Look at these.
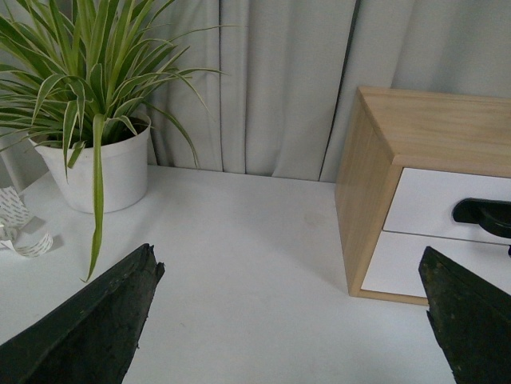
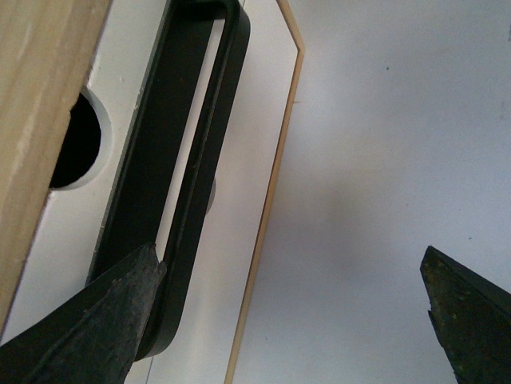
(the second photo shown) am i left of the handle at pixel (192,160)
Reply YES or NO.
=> NO
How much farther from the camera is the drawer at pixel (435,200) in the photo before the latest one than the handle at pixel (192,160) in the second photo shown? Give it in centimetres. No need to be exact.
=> 19cm
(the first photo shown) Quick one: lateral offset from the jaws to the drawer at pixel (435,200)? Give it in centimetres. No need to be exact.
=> right 17cm
